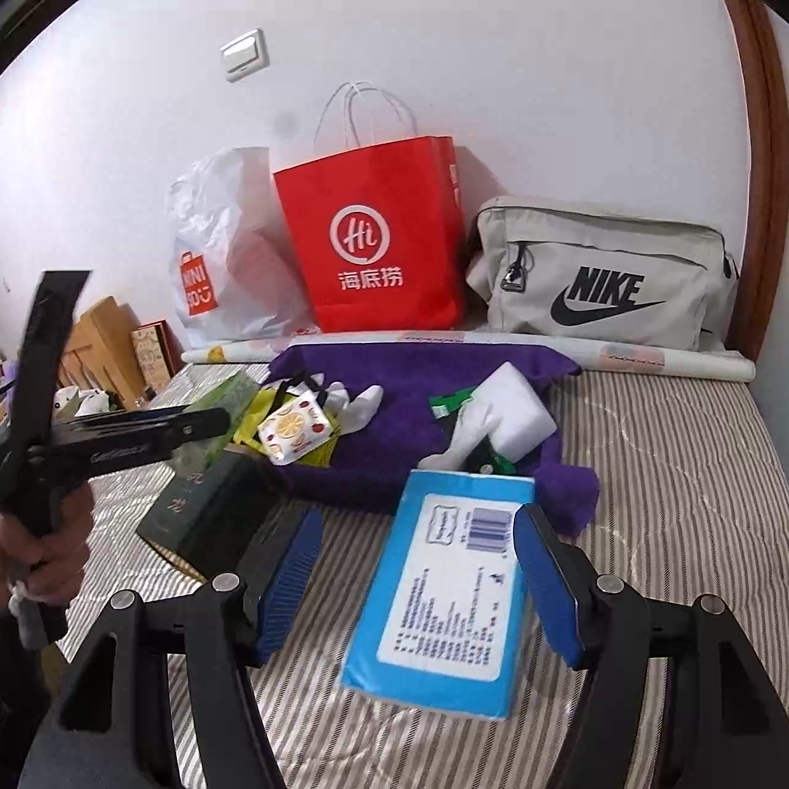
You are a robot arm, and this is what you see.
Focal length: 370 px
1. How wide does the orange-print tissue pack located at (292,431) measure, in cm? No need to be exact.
7 centimeters
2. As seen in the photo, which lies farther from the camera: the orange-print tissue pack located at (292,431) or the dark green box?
The orange-print tissue pack
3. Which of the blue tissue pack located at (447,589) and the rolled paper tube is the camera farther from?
The rolled paper tube
